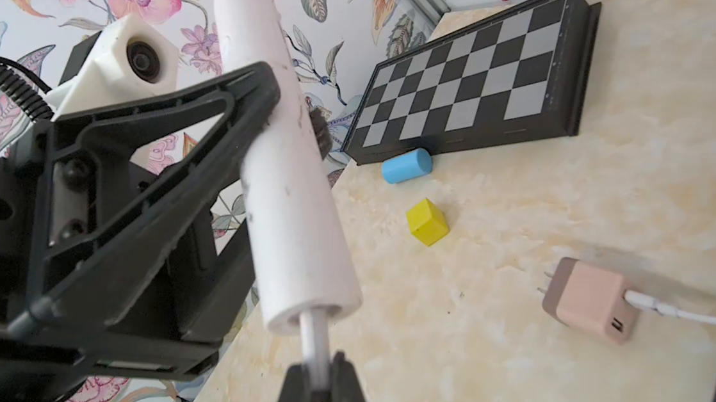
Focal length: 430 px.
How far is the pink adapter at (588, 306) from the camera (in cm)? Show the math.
True size ≈ 4.0 cm
Endpoints: (580, 329), (602, 268)
Size in the image = √((602 − 580)² + (329 − 268)²) = 65 px
Depth = focal length × true size ÷ size in the image = 430 × 4.0 ÷ 65 = 26.5 cm
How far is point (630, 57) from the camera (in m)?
0.39
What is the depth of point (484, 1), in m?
0.65
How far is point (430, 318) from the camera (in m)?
0.40
